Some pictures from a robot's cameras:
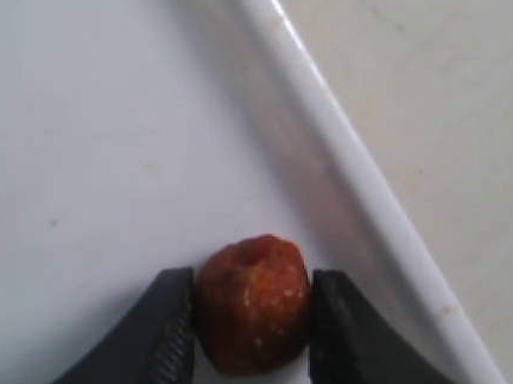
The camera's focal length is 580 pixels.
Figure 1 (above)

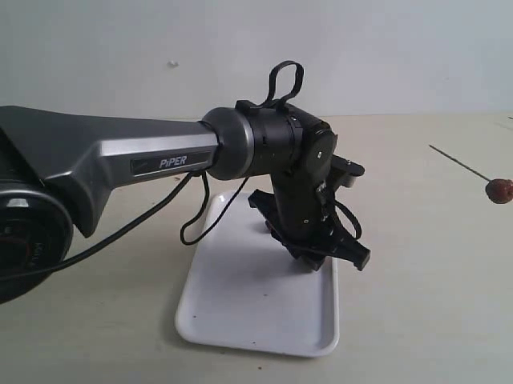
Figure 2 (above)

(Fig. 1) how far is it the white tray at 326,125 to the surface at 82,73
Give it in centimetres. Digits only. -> 5
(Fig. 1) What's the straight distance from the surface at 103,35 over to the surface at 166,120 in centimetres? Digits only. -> 2
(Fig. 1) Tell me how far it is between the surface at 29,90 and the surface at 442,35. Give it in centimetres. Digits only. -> 8
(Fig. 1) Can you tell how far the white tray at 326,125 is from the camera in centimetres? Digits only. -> 12
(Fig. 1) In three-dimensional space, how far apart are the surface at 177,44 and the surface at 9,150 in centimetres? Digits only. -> 4
